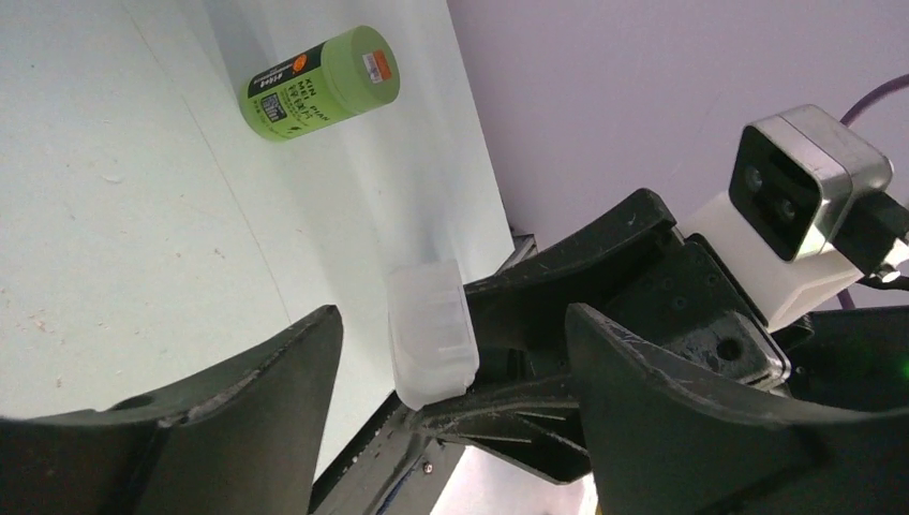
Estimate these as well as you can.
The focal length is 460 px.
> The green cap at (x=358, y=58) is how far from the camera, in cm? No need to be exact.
28cm
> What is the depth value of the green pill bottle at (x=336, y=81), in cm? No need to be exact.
29cm
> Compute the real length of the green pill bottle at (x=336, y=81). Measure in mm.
114mm
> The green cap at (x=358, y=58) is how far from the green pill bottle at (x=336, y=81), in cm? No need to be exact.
2cm
